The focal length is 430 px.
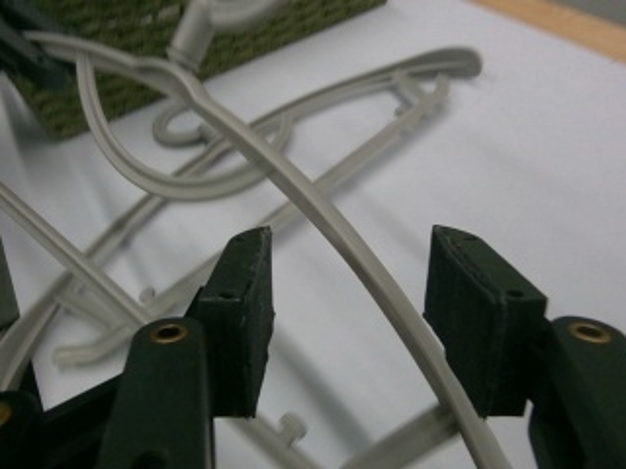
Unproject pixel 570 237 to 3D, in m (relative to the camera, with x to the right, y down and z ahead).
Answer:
(0.156, 0.002, 0.255)

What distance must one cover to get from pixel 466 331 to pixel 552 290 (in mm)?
187

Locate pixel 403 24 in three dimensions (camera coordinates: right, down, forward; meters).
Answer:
(0.091, -0.211, 0.424)

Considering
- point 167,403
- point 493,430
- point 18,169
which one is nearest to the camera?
point 167,403

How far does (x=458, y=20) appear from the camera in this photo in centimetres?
41.9

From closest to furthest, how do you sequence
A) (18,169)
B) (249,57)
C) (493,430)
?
(493,430) → (18,169) → (249,57)

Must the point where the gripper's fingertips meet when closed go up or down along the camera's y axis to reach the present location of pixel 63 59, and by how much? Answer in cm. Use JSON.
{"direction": "up", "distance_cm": 9.6}

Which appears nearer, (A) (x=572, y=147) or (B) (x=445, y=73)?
(A) (x=572, y=147)

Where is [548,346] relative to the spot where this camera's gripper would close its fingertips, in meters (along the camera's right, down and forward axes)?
(0.029, 0.012, -0.045)

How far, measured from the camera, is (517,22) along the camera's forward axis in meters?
0.41

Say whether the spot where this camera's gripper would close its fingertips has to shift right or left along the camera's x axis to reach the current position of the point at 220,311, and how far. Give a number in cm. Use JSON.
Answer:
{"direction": "left", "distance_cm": 2.5}

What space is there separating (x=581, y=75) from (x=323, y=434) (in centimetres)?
34.6

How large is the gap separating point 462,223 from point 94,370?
232 millimetres

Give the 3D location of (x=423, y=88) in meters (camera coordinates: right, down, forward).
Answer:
(0.093, -0.122, 0.355)

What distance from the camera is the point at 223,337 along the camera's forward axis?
74 mm

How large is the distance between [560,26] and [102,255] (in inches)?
17.41

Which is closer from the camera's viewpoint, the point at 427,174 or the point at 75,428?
the point at 75,428

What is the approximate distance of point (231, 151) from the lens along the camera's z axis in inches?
13.07

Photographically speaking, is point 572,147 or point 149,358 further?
point 572,147

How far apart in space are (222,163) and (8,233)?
160mm

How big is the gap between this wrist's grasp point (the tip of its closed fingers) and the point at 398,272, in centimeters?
14.7

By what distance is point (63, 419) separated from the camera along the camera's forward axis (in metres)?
0.06

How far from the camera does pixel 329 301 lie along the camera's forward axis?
246 mm

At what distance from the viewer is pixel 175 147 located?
0.34 meters

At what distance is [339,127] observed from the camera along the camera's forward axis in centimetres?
33.8

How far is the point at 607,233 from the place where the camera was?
254mm

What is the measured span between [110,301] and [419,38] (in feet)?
1.16
